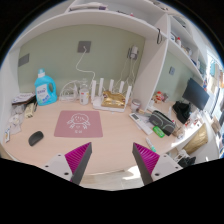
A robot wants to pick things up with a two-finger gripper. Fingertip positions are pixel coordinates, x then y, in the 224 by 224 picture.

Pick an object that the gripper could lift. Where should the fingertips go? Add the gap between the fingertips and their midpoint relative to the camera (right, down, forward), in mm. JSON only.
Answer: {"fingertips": [[136, 125], [145, 122]], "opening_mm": 88, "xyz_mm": [190, 79, 551]}

